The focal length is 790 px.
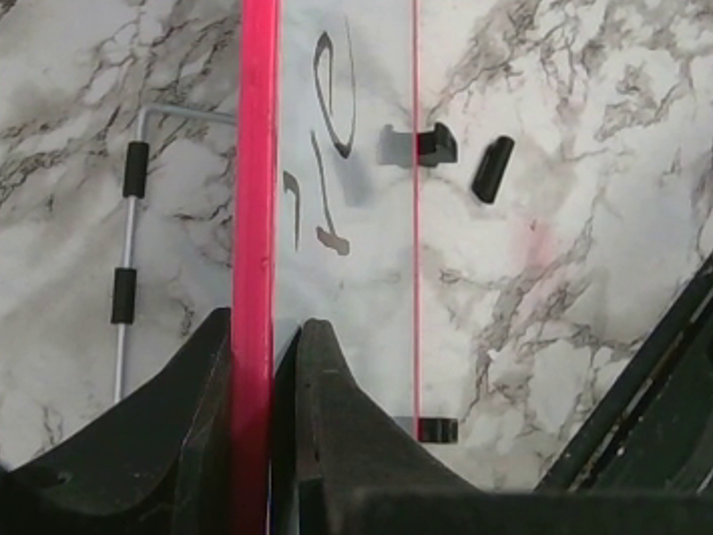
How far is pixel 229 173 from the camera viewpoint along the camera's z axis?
391 mm

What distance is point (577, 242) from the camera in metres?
0.492

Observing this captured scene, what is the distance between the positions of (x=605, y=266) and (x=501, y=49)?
14.9 cm

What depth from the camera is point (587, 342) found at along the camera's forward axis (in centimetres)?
48.6

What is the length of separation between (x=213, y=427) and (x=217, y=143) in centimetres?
30.9

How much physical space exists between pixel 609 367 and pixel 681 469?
8.4 centimetres

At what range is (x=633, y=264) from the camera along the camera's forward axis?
0.511 meters

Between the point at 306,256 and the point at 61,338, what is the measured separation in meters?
0.237

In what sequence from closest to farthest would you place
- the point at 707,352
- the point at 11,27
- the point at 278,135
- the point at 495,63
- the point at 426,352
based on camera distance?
the point at 278,135 → the point at 11,27 → the point at 426,352 → the point at 495,63 → the point at 707,352

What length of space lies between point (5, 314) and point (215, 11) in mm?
185

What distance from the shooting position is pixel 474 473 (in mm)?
438

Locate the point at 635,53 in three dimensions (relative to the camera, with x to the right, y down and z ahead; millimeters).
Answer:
(186, -144, 536)

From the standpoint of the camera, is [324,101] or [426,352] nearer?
[324,101]

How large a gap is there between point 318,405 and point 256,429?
0.048 ft

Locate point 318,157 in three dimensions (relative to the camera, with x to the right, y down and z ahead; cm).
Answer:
(-0.8, -2.2, 16.0)

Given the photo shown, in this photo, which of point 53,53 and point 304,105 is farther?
point 53,53

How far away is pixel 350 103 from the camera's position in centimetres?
20.4

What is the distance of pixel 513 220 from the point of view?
471mm

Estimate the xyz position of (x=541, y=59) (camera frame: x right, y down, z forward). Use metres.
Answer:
(0.115, -0.130, 0.497)

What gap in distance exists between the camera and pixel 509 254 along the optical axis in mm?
467

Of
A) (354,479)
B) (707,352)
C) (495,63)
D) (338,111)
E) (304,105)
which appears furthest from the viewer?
(707,352)

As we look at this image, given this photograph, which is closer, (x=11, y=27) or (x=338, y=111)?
(x=338, y=111)

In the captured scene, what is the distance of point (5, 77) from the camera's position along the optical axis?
346 mm
